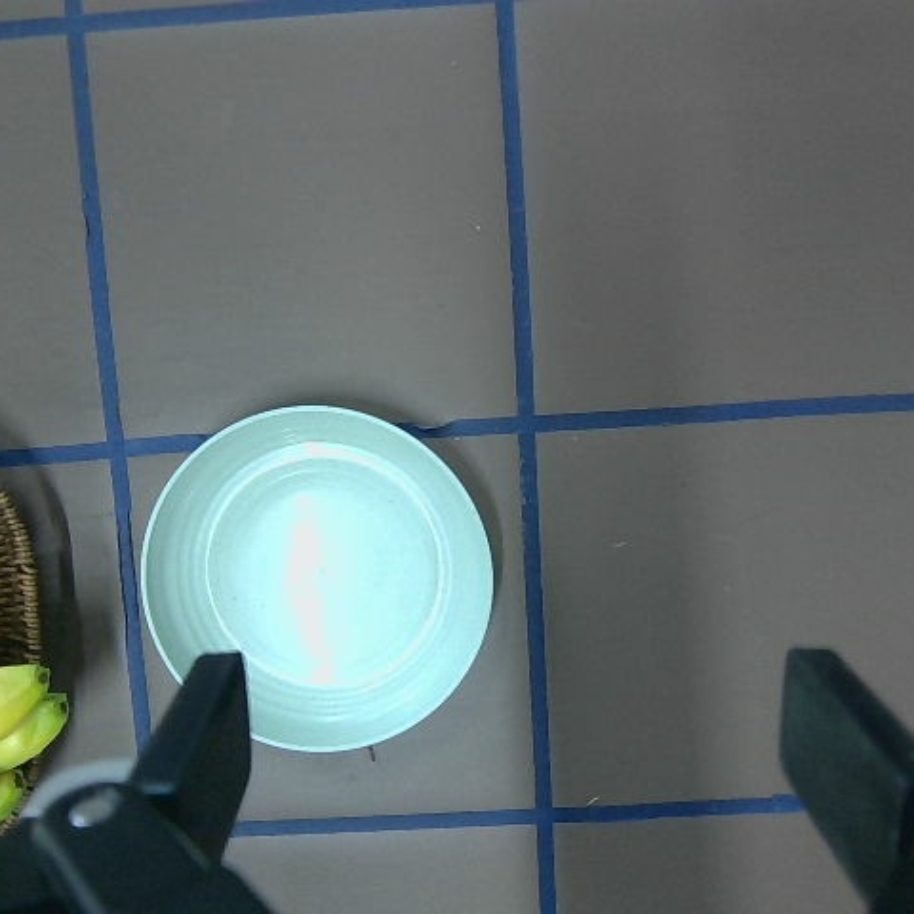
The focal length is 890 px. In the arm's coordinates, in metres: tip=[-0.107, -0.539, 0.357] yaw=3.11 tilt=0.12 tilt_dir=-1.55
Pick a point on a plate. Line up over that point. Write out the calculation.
Plate: at (317, 547)
Where the gripper would land: (488, 466)
Error right in the picture ≈ -0.100 m
Error up in the picture ≈ -0.045 m
Picture right, in the arm's axes = (cos(yaw), sin(yaw)) = (cos(3.11), sin(3.11)) = (-1.000, 0.032)
Picture up, in the arm's axes = (-sin(yaw), cos(yaw)) = (-0.032, -1.000)
Move = error right × picture right + error up × picture up = -0.100 × (-1.000, 0.032) + (-0.045) × (-0.032, -1.000) = (0.101, 0.042) m
Target = tip + move = (-0.107, -0.539) + (0.101, 0.042) = (-0.006, -0.497) m
Distance to move = √(0.101² + 0.042²) = 0.109 m
Lined up already (within 0.02 m)? 0.109 ≥ 0.02, so no
